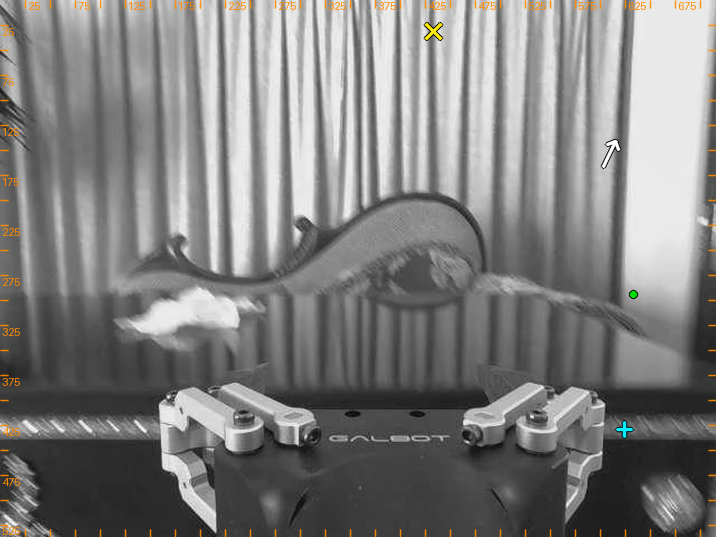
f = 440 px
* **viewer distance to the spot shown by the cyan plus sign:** 33 cm.
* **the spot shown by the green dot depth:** 201 cm.
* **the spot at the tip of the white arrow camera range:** 241 cm.
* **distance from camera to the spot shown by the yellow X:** 238 cm.
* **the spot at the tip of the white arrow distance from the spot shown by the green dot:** 94 cm.
